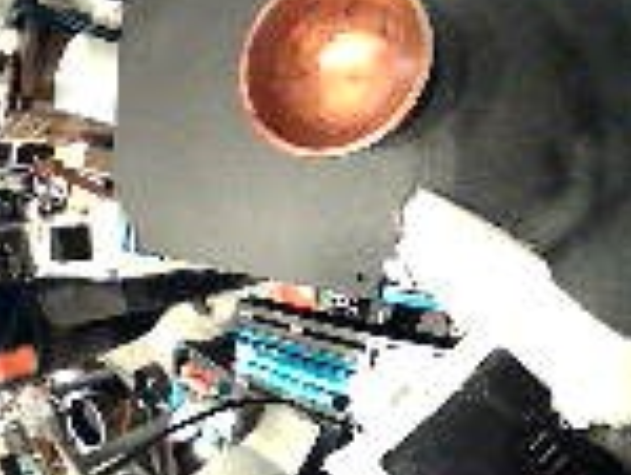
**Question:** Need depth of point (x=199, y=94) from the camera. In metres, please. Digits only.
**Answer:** 0.453

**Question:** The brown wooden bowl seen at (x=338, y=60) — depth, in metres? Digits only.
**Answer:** 0.338

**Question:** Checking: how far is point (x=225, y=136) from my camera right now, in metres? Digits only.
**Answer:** 0.435

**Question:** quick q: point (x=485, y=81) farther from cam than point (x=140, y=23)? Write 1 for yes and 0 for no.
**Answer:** 0

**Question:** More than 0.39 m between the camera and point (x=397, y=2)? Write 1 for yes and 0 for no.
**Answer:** 0

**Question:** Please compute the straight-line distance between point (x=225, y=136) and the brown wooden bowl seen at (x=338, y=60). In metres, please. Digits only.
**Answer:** 0.192

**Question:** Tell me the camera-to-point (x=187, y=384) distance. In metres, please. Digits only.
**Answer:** 1.264

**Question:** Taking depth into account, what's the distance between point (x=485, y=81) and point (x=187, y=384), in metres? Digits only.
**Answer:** 1.456

